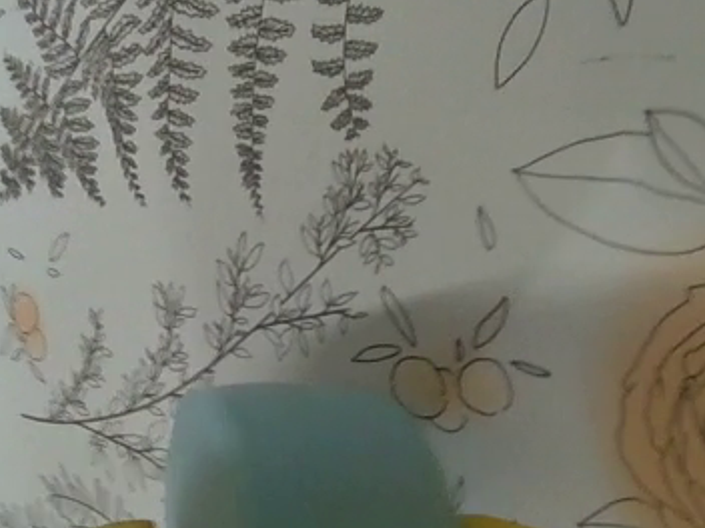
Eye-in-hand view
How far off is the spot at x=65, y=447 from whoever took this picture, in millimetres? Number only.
173
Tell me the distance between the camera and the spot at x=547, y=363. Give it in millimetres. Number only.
104
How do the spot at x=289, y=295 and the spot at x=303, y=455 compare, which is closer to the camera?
spot at x=303, y=455
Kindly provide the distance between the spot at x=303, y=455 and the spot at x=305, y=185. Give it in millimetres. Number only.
47
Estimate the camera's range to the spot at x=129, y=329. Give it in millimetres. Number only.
155
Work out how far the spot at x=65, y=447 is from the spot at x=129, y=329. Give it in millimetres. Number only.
39
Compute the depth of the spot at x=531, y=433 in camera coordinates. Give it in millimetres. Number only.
106
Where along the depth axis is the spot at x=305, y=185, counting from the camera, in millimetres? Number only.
125
